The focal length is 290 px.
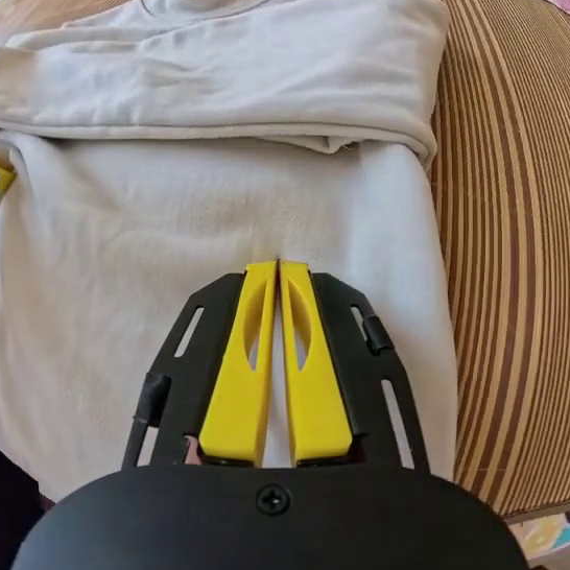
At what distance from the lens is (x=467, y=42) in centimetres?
24.5

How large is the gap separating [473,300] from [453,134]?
0.140 metres

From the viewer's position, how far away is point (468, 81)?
226mm

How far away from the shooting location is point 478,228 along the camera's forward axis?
19.0cm

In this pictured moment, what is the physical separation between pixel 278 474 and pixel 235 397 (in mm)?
25

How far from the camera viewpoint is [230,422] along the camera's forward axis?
6.5 centimetres

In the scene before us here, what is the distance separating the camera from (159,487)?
0.045 m

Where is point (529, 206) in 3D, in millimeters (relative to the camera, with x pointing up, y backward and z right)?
(65, -195, 210)

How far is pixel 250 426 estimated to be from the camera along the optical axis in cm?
6.4

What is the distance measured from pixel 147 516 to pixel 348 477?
3.8 cm

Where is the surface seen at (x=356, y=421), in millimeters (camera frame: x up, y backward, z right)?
(-33, -66, 17)

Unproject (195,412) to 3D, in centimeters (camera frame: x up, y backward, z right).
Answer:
(-3.1, -6.6, -2.1)

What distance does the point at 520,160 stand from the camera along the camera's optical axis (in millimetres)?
204

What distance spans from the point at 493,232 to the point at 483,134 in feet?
0.326

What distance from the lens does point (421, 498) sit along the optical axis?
0.147ft

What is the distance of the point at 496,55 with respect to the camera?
24.2 centimetres

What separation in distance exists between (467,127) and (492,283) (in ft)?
0.463
